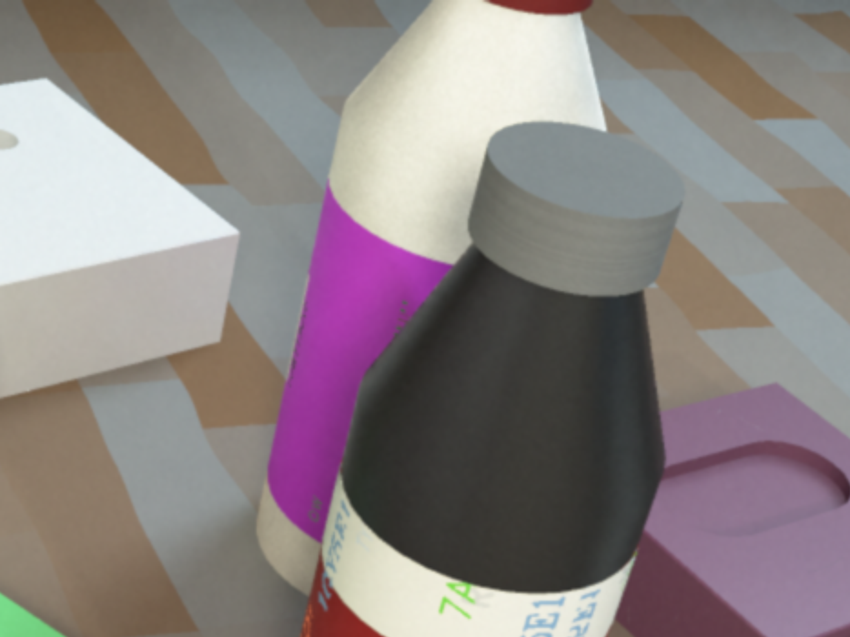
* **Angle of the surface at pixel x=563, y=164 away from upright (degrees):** 90 deg
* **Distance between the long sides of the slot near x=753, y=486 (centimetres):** 2.8 cm
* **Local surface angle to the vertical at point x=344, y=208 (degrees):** 1 deg
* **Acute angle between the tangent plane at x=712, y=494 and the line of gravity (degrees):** 90 deg
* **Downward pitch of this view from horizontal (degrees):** 29 deg
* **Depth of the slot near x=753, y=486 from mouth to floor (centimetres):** 0.4 cm
